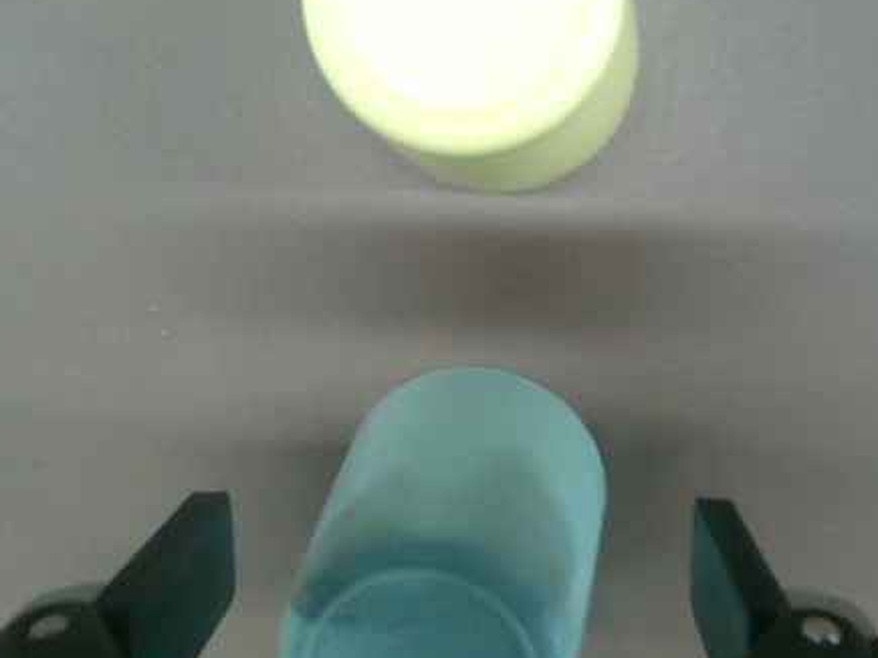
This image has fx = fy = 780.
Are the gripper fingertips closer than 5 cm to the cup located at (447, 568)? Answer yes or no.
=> yes
